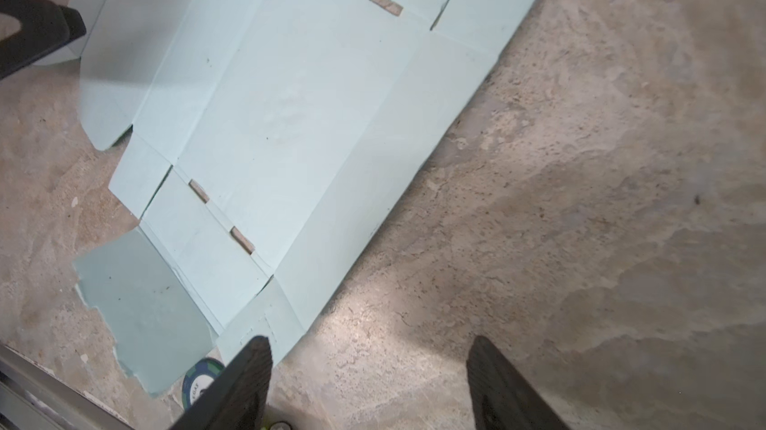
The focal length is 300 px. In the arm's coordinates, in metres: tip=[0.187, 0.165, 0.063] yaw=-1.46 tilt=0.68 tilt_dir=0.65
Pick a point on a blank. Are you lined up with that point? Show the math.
Blank: at (296, 100)
Going straight down, the gripper lands at: (403, 305)
Offset right in the picture ≈ -0.059 m
Offset up in the picture ≈ 0.100 m
Picture right, in the arm's axes = (cos(yaw), sin(yaw)) = (cos(-1.46), sin(-1.46)) = (0.111, -0.994)
Picture up, in the arm's axes = (-sin(yaw), cos(yaw)) = (0.994, 0.111)
Move = offset right × picture right + offset up × picture up = -0.059 × (0.111, -0.994) + 0.100 × (0.994, 0.111) = (0.093, 0.070) m
Goal = tip + move = (0.187, 0.165) + (0.093, 0.070) = (0.280, 0.235) m
Distance to move = √(0.093² + 0.070²) = 0.116 m
Lined up (within 0.02 m)? 0.116 ≥ 0.02, so no
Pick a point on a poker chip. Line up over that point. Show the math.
Poker chip: at (198, 381)
Going straight down, the gripper lands at: (403, 305)
Offset right in the picture ≈ -0.126 m
Offset up in the picture ≈ -0.053 m
Picture right, in the arm's axes = (cos(yaw), sin(yaw)) = (cos(-1.46), sin(-1.46)) = (0.111, -0.994)
Picture up, in the arm's axes = (-sin(yaw), cos(yaw)) = (0.994, 0.111)
Move = offset right × picture right + offset up × picture up = -0.126 × (0.111, -0.994) + (-0.053) × (0.994, 0.111) = (-0.067, 0.119) m
Goal = tip + move = (0.187, 0.165) + (-0.067, 0.119) = (0.120, 0.284) m
Distance to move = √((-0.067)² + 0.119²) = 0.137 m
Lined up already (within 0.02 m)? 0.137 ≥ 0.02, so no
